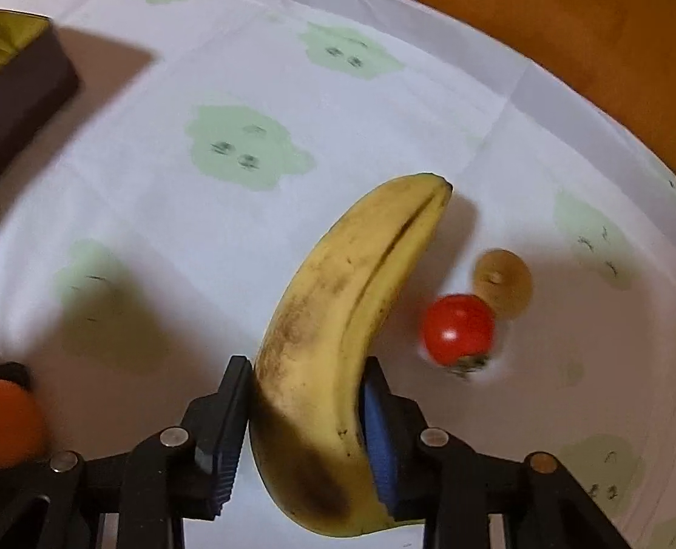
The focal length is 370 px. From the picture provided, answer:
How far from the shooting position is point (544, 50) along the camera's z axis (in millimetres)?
220

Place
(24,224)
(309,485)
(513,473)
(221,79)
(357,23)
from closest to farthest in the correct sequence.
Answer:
(513,473)
(309,485)
(24,224)
(221,79)
(357,23)

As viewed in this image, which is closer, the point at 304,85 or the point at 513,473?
the point at 513,473

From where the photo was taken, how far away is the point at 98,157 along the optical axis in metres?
0.16

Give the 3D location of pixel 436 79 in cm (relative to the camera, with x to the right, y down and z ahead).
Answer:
(6.1, -11.6, 19.8)

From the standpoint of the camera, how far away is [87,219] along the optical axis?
5.87 inches

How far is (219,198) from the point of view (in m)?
0.16

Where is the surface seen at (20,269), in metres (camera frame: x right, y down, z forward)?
(-0.155, -0.002, 0.135)

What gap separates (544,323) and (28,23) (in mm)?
348

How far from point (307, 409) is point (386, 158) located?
0.13 meters

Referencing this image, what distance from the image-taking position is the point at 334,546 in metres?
0.12

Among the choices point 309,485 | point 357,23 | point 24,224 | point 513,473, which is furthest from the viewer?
point 357,23

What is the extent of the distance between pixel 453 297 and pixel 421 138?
92 mm

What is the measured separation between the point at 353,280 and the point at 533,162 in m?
0.14

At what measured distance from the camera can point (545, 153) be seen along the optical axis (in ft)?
0.62

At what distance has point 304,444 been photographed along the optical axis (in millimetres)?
92

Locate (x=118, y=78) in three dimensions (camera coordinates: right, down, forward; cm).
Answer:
(-13.5, -12.4, 18.2)

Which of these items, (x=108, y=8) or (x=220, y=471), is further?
(x=108, y=8)

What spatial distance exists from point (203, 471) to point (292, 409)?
0.03 metres

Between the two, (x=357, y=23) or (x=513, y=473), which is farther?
(x=357, y=23)

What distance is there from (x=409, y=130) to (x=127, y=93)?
0.17 metres

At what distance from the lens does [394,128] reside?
18.2cm

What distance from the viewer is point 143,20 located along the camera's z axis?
20.5 cm
